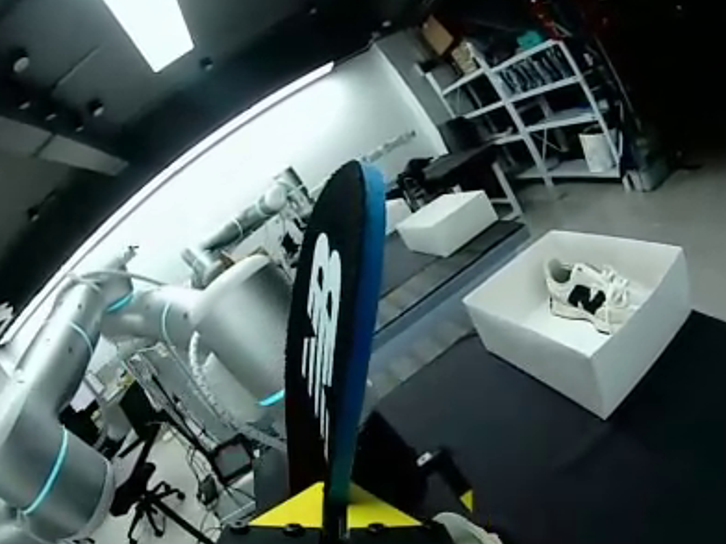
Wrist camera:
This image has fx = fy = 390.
Tell me the distance from the viewpoint to the point at (267, 24). (Unit: feet)

about 12.8 ft

Tell me the distance from the viewpoint to the point at (37, 187). (Unit: feet)

about 10.8 ft

Tell me the distance from the viewpoint to the point at (412, 454). (Unit: feet)

about 1.2 ft

Tell me the distance from the viewpoint to the point at (410, 26). (Unit: feet)

about 14.8 ft

Tell me the distance from the viewpoint to the point at (432, 32). (Unit: feet)

about 13.5 ft

